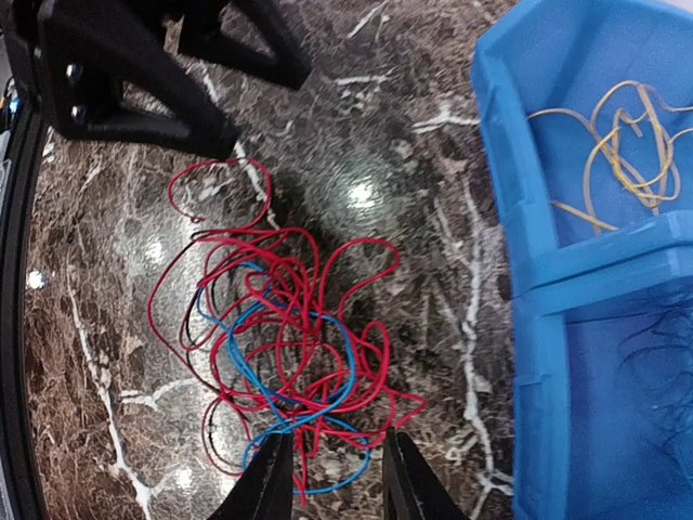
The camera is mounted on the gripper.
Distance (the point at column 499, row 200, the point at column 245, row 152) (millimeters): 172
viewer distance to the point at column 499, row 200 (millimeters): 190
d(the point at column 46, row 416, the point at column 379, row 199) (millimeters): 300
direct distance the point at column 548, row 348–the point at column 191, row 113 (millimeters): 167
